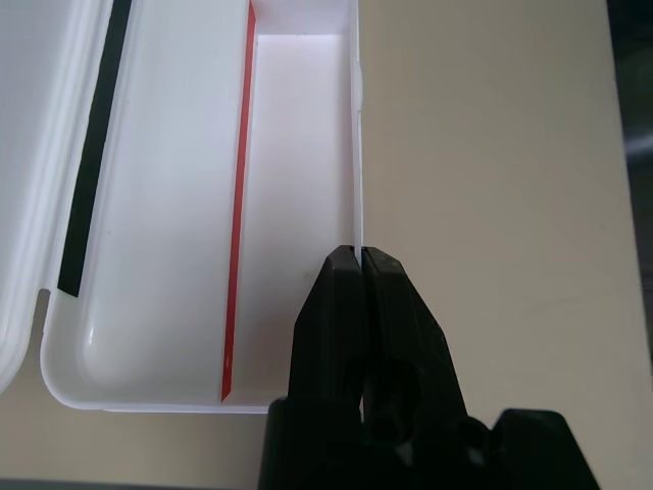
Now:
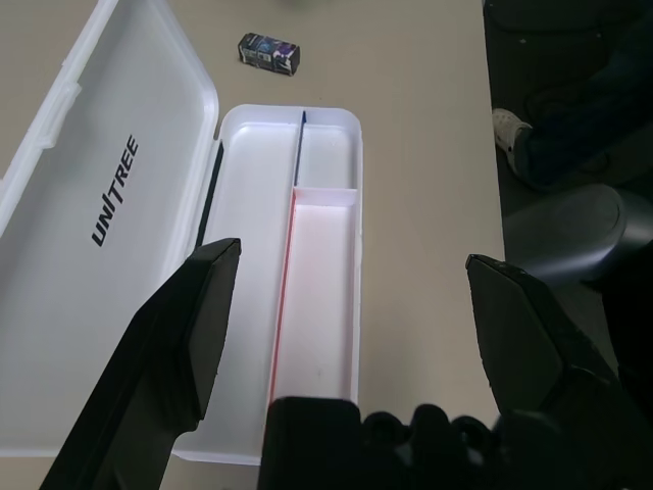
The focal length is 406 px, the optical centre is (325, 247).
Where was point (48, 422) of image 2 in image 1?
out of view
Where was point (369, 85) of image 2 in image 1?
out of view
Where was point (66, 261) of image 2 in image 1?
out of view
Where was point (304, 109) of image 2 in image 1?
out of view
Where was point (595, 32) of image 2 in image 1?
out of view
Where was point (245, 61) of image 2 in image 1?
out of view
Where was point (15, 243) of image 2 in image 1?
out of view
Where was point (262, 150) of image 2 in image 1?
out of view
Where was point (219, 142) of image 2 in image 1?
out of view
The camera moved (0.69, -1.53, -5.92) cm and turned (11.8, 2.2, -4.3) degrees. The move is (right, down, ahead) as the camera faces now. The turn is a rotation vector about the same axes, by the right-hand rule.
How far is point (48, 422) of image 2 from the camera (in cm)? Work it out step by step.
In image 1: out of view, so can't triangulate
Depth by eye ≈ 13.2 cm
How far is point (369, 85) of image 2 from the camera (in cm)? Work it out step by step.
In image 1: out of view, so can't triangulate
Depth by eye ≈ 28.1 cm
